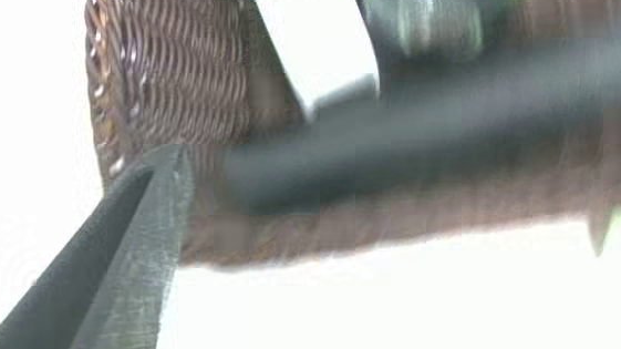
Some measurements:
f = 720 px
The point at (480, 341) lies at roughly 0.336 m from the camera.
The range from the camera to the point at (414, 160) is 0.311 m.
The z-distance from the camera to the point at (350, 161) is 0.310 m.
